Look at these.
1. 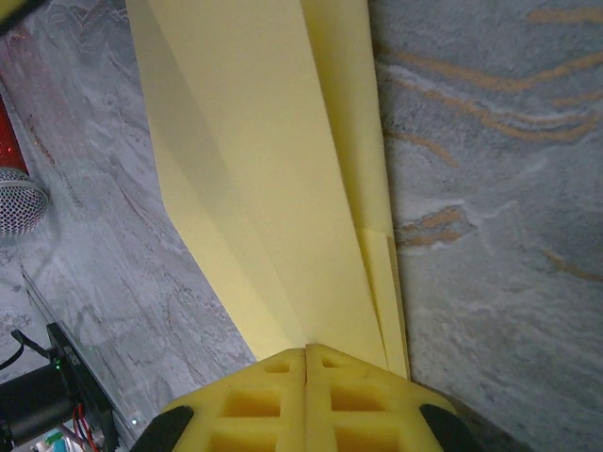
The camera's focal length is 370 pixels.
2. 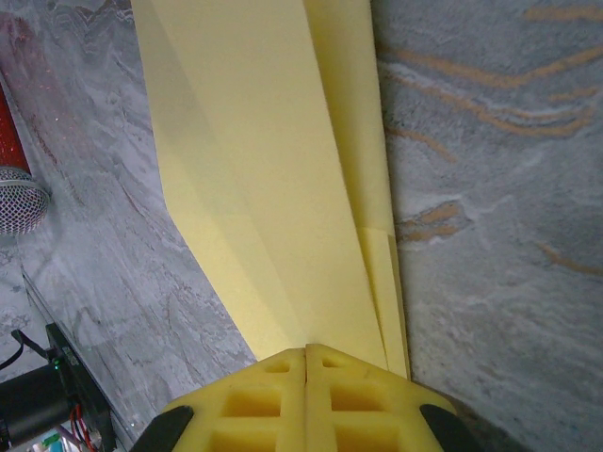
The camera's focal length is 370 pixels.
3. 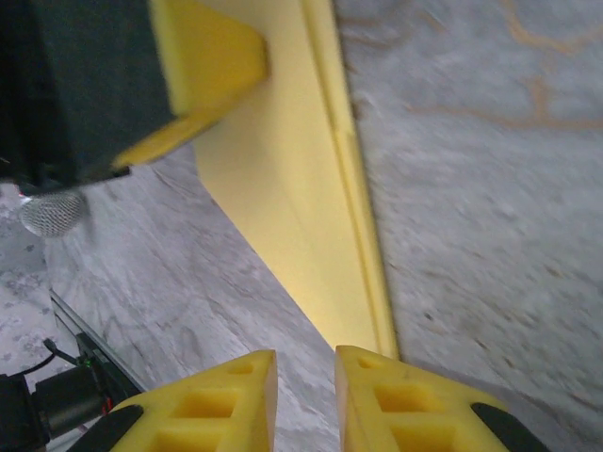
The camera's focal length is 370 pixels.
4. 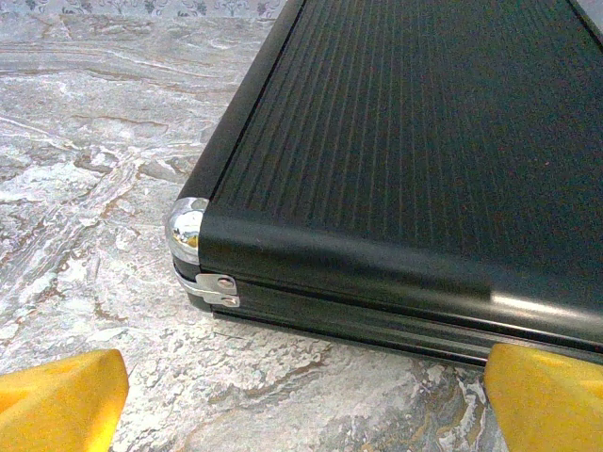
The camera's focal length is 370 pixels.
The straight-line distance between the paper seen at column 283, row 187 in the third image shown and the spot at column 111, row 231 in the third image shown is 9.0 inches.
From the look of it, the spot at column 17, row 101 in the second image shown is 11.9 inches from the camera.
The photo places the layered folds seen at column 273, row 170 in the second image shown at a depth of 3.4 inches.
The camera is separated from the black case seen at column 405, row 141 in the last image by 5.8 inches.
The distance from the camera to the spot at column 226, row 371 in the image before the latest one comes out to 3.0 inches.
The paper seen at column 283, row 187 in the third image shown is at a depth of 5.3 inches.
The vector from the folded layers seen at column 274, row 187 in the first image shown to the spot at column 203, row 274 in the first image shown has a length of 2.3 inches.
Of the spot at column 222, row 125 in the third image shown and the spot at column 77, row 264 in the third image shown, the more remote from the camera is the spot at column 77, row 264 in the third image shown.
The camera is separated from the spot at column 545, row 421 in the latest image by 2.9 inches.
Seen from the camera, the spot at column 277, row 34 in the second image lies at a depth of 3.0 inches.
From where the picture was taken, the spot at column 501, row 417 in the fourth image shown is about 3.5 inches away.
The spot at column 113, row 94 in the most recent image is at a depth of 10.7 inches.
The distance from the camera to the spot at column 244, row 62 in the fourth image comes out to 12.3 inches.
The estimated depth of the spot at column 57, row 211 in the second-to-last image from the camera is 12.5 inches.
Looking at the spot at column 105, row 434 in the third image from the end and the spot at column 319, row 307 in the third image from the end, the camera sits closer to the spot at column 319, row 307 in the third image from the end.
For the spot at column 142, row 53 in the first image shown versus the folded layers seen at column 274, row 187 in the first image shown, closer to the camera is the folded layers seen at column 274, row 187 in the first image shown.
